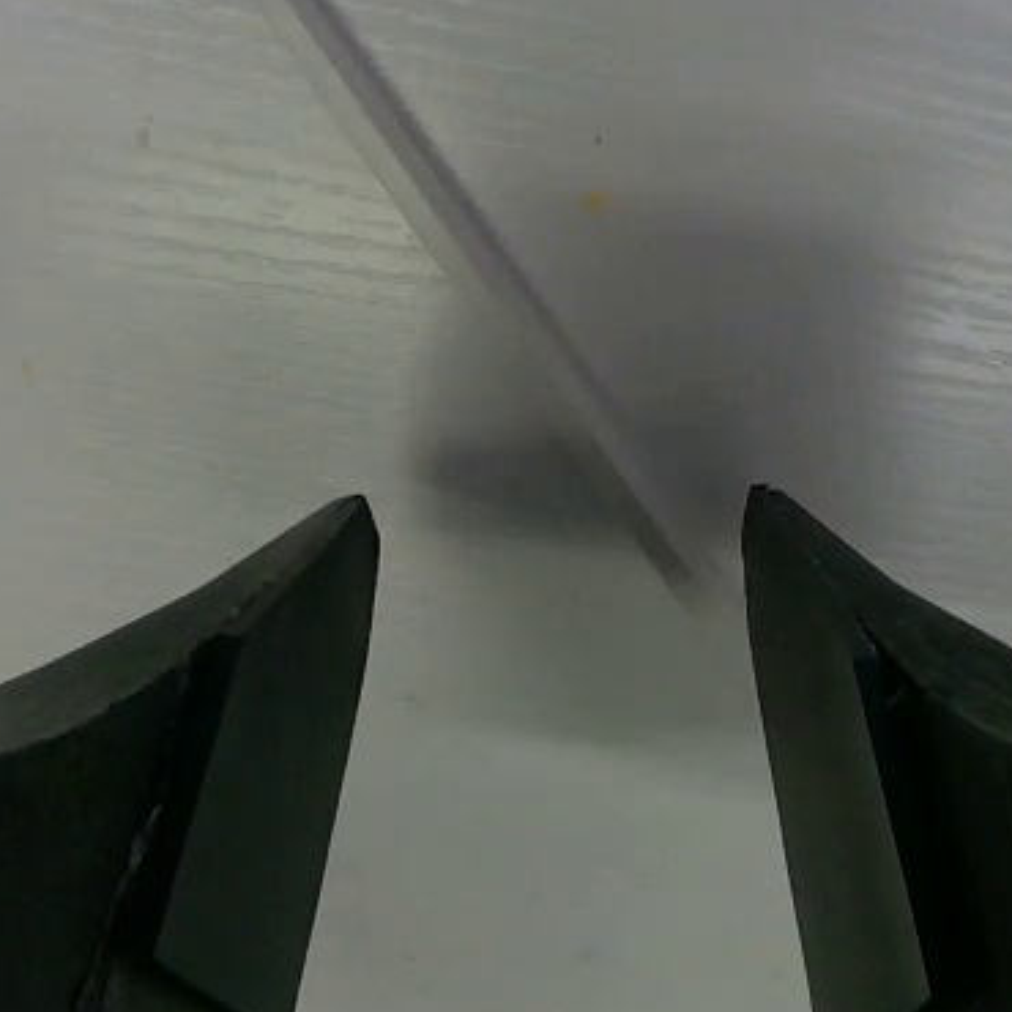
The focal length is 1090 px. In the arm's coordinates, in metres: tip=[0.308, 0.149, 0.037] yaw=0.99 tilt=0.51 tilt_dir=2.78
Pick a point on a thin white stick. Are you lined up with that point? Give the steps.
Thin white stick: pixel (356, 91)
Going straight down, the gripper lands at: (571, 471)
Error right in the image ≈ -0.027 m
Error up in the image ≈ 0.055 m
Image right, in the arm's axes = (cos(yaw), sin(yaw)) = (cos(0.99), sin(0.99)) = (0.549, 0.836)
Image up, in the arm's axes = (-sin(yaw), cos(yaw)) = (-0.836, 0.549)
Move = error right × image right + error up × image up = -0.027 × (0.549, 0.836) + 0.055 × (-0.836, 0.549) = (-0.061, 0.008) m
Goal = tip + move = (0.308, 0.149) + (-0.061, 0.008) = (0.247, 0.157) m
Length of the move = √((-0.061)² + 0.008²) = 0.062 m
Lined up (within 0.02 m)? 0.062 ≥ 0.02, so no
